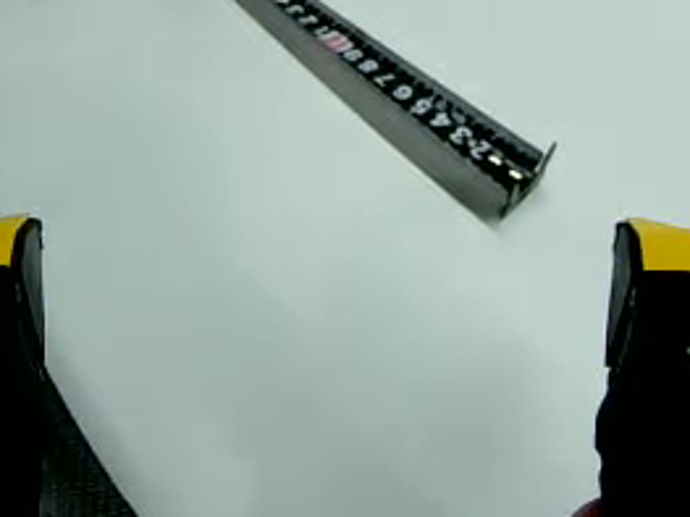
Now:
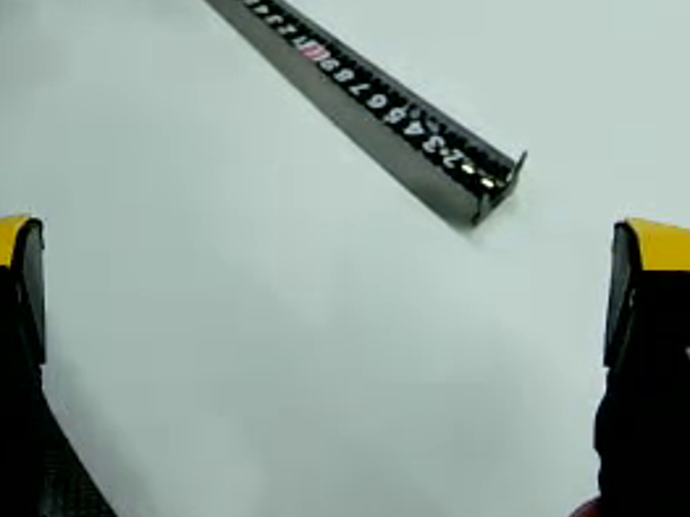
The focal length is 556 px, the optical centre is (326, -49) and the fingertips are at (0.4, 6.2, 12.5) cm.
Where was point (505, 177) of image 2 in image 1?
[533, 168]
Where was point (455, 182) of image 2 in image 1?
[483, 173]
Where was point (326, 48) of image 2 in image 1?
[349, 38]
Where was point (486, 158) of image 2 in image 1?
[515, 150]
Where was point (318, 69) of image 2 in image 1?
[341, 60]
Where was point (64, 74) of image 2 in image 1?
[71, 66]
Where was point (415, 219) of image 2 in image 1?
[440, 211]
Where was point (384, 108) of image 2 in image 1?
[410, 100]
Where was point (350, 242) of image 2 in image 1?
[362, 237]
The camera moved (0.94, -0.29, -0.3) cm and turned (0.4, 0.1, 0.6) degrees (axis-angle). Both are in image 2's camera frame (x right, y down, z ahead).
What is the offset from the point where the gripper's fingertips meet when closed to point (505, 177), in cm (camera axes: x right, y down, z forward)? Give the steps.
In image 1: (533, 168)
Lens distortion: too large to triangulate
Estimated depth ≈ 17.8 cm
Right of the camera ≈ 6.3 cm
Down from the camera ≈ 8.0 cm
From the fingertips = (right, down, depth) − fingertips = (6.3, 8.0, 17.8) − (0.4, 6.2, 12.5) = (5.9, 1.8, 5.3) cm
If I closed now, would that point be between the fingertips? no
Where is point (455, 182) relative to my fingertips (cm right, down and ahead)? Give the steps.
In image 1: (483, 173)
Lens distortion: too large to triangulate
Estimated depth ≈ 17.9 cm
Right of the camera ≈ 4.5 cm
Down from the camera ≈ 8.1 cm
From the fingertips = (right, down, depth) − fingertips = (4.5, 8.1, 17.9) − (0.4, 6.2, 12.5) = (4.1, 1.9, 5.4) cm
If I closed now, would that point be between the fingertips? no
